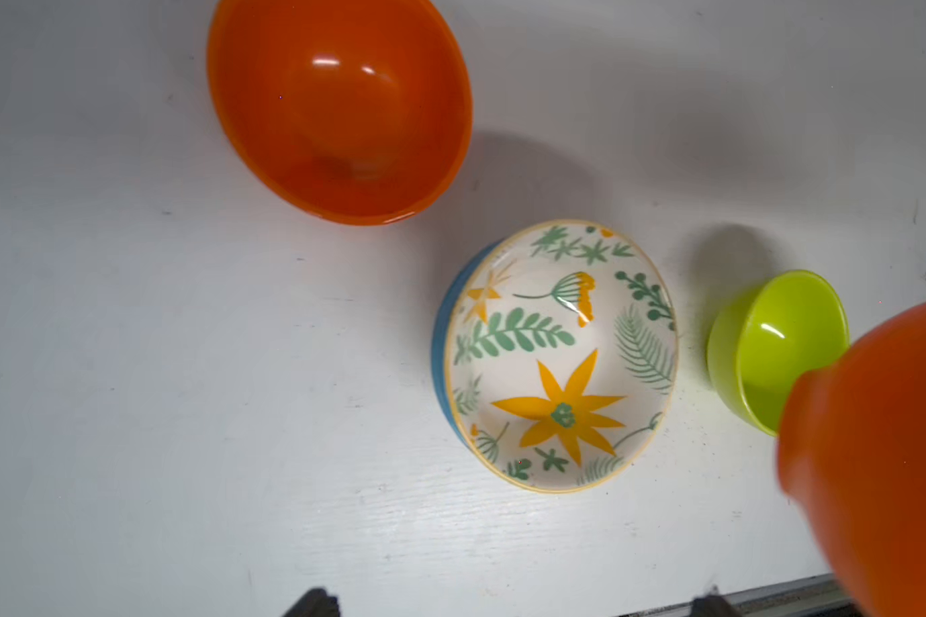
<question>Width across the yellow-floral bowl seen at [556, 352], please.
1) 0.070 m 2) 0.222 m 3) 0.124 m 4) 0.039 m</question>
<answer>3</answer>
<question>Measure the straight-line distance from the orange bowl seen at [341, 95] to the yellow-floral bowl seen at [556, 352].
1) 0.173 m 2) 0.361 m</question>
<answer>1</answer>
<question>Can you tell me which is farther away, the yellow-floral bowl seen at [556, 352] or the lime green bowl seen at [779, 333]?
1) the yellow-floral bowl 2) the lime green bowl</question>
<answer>2</answer>
